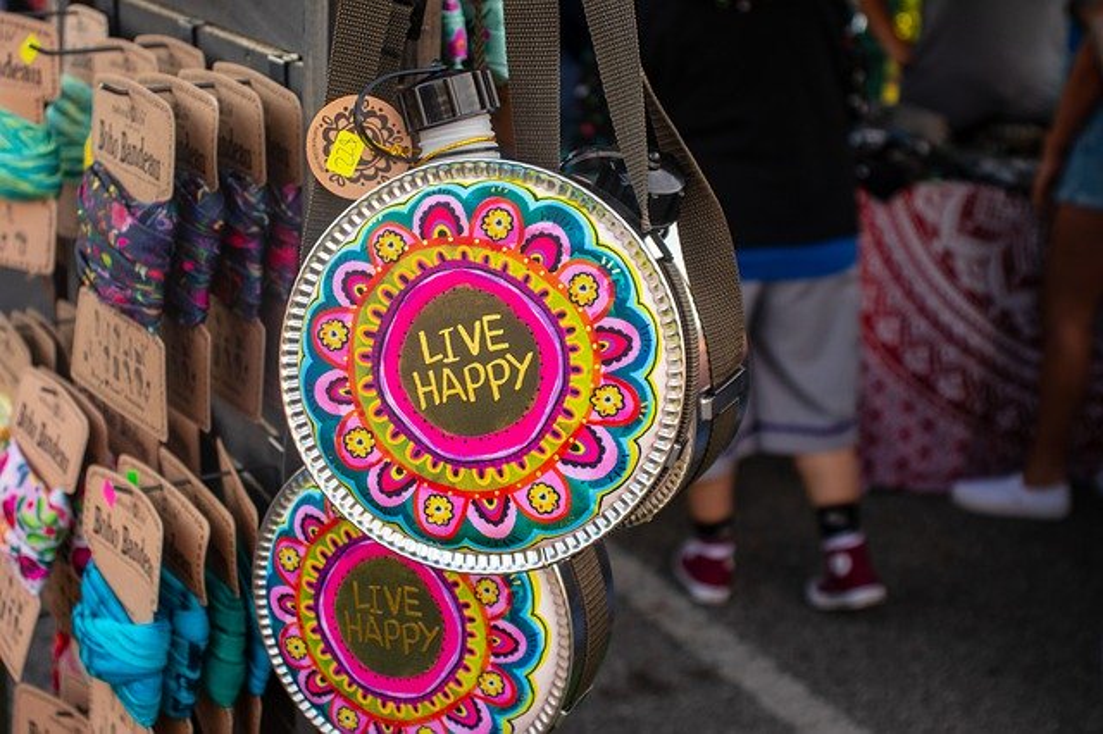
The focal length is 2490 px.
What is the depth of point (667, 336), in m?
1.159
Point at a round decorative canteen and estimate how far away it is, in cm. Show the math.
Location: (485, 367)
Endpoints: (374, 192), (595, 540)
Size in pixels = √((595 − 374)² + (540 − 192)²) = 412 px
True size ≈ 19.6 cm
Distance from the camera = focal length × true size ÷ size in pixels = 2490 × 19.6 ÷ 412 = 118.5 cm
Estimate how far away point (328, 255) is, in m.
1.221
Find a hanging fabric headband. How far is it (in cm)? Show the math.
Location: (124, 247)
Endpoints: (97, 162), (152, 329)
Size in pixels = √((152 − 97)² + (329 − 162)²) = 176 px
True size ≈ 9.8 cm
Distance from the camera = focal length × true size ÷ size in pixels = 2490 × 9.8 ÷ 176 = 138.6 cm
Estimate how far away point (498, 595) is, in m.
1.275
